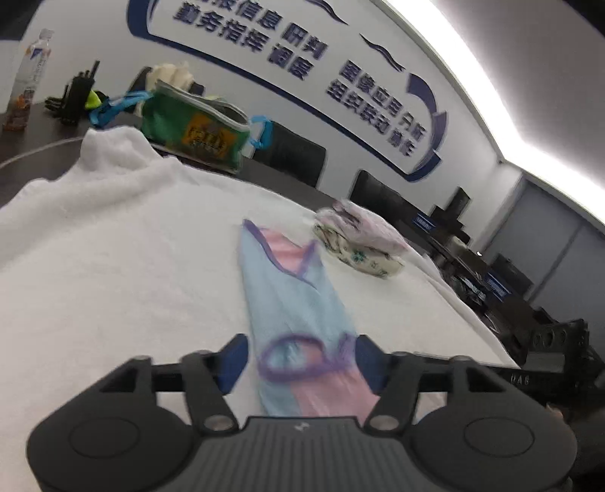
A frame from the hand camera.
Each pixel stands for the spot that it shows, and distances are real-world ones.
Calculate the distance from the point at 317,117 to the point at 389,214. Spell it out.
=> One hundred thirty-three centimetres.
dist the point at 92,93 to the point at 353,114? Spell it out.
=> Two hundred sixty-nine centimetres.
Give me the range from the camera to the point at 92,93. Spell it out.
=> Forty-eight centimetres.
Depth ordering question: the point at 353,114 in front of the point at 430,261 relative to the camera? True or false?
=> False.
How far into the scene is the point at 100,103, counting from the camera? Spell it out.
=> Fifty-three centimetres.
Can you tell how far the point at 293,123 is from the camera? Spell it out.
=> Two hundred forty-nine centimetres.
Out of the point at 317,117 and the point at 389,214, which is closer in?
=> The point at 389,214.
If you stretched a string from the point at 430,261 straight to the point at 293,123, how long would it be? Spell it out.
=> Two hundred seventeen centimetres.
